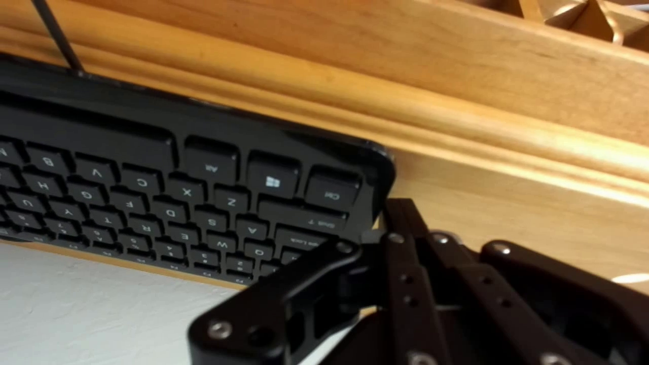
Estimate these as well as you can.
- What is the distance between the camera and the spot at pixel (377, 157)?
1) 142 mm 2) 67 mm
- 1
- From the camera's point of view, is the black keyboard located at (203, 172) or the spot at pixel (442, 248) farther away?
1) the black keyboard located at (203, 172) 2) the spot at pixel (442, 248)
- 1
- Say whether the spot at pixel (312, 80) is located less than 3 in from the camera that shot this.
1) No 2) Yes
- 1
